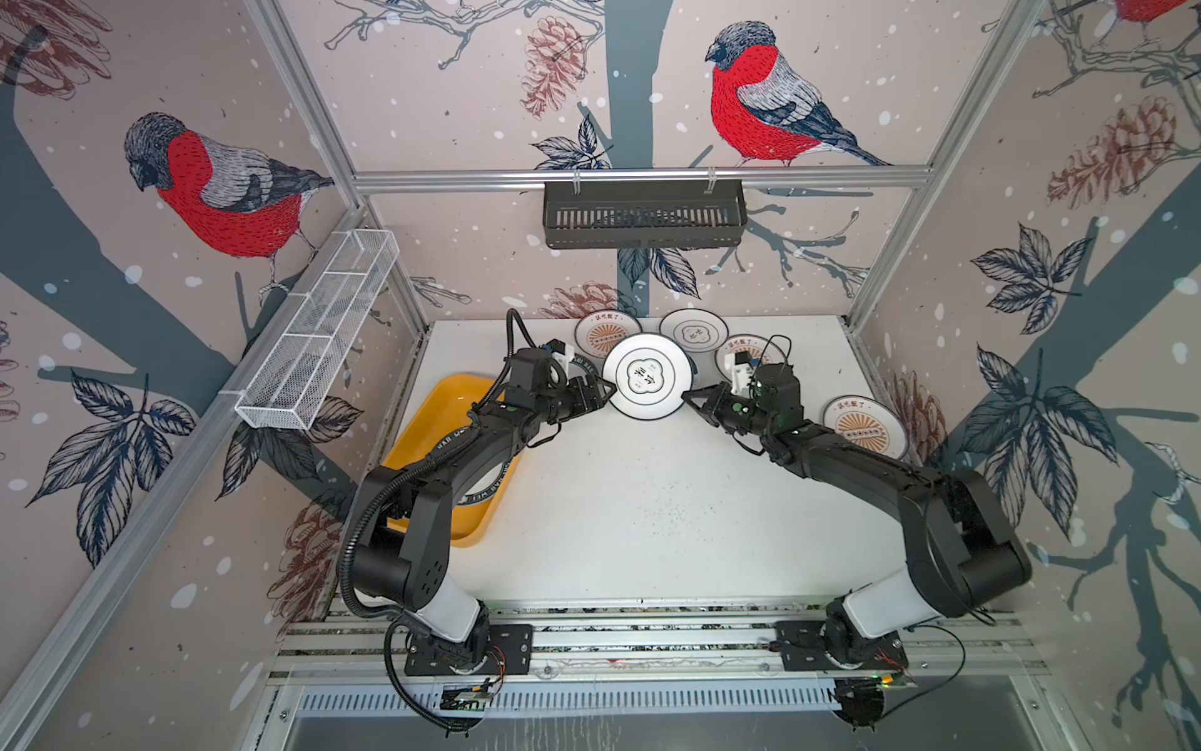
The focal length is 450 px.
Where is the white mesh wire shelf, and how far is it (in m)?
(349, 273), 0.893 m
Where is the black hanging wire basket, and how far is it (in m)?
(607, 218), 1.068 m
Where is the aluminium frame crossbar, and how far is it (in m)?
(595, 178), 0.938 m
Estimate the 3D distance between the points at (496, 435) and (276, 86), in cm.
71.2
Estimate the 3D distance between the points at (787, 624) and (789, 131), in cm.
91.3
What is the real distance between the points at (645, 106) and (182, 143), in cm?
71.5
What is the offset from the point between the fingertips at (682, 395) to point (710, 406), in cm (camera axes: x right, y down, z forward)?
3.2, 1.2, -10.2
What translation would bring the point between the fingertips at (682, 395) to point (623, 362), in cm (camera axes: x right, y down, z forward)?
-11.2, -6.3, 3.2
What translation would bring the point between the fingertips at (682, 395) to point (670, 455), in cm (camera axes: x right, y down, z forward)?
-1.0, 13.7, 10.5
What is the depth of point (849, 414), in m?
1.030
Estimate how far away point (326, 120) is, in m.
0.839
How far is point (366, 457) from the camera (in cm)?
102.0
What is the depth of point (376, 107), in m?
0.851
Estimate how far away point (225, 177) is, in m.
0.671
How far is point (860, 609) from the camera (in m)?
0.626
